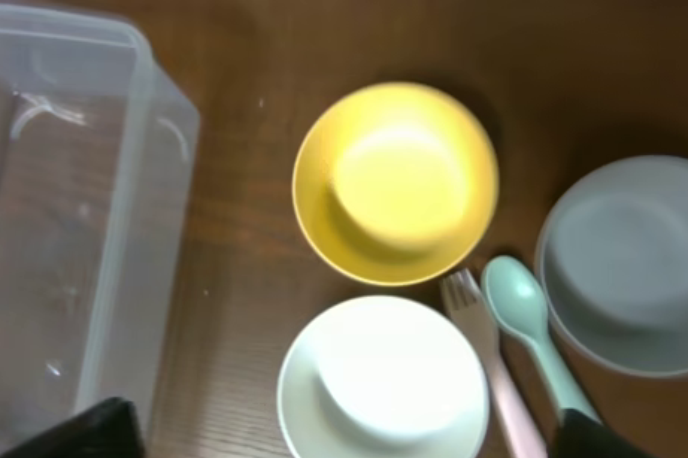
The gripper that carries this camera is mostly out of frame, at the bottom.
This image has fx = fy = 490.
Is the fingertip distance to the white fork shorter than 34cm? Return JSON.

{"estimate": true}

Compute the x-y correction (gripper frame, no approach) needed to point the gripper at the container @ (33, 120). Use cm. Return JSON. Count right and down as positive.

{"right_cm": -23.7, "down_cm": -2.1}

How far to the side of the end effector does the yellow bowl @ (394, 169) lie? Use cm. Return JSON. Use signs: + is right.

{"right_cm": 3.6}

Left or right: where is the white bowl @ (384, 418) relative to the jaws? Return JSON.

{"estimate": "right"}

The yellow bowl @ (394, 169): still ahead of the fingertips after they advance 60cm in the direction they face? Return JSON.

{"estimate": false}

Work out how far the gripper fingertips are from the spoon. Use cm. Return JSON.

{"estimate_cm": 24.1}

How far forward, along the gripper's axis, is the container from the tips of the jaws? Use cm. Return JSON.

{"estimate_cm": 30.8}

